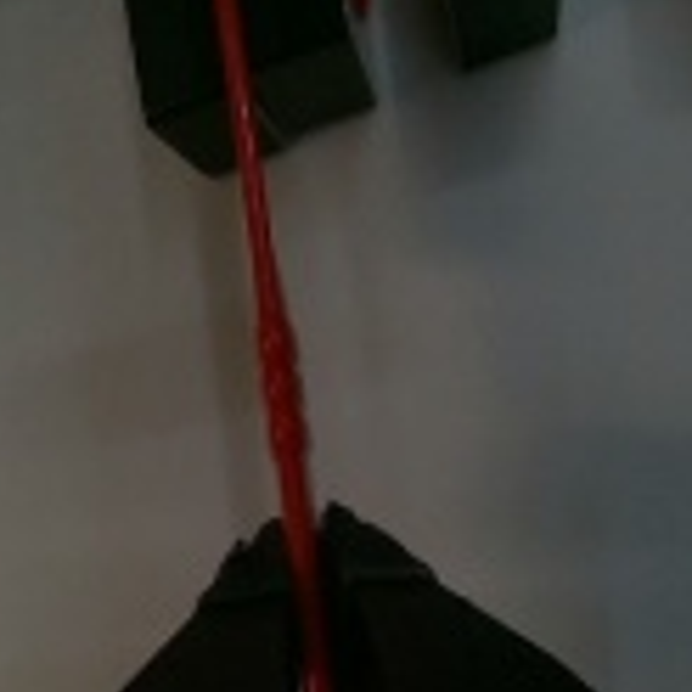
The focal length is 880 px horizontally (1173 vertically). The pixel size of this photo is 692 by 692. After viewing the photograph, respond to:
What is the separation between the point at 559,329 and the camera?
191 millimetres

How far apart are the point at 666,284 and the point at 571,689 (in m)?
0.115

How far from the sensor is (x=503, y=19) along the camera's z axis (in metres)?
0.177

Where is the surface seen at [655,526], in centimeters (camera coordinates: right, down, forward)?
(6.3, 2.8, 18.4)

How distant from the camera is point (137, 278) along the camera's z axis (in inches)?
8.42

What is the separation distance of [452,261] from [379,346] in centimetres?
2.1

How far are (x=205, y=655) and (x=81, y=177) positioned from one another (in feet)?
0.486

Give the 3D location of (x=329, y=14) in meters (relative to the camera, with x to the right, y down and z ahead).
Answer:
(-0.003, -0.044, 0.164)

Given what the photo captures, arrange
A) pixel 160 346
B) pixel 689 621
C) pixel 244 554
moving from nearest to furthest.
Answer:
pixel 244 554 < pixel 689 621 < pixel 160 346

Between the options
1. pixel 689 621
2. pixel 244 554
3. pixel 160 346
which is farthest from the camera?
pixel 160 346

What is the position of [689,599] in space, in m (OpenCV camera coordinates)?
(0.070, 0.039, 0.181)

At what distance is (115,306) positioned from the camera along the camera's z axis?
0.705 feet

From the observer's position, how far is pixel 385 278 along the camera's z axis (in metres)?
0.200

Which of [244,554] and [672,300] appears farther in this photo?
[672,300]

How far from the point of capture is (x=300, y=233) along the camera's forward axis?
0.205 m

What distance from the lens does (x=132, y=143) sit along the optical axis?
8.55 inches

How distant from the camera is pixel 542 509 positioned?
0.620ft

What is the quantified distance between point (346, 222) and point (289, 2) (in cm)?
4.7

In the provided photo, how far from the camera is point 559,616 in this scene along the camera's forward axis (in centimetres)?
18.6

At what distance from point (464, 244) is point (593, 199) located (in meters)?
0.027

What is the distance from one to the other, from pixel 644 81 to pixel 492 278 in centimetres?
4.3

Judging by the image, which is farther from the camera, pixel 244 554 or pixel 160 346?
pixel 160 346
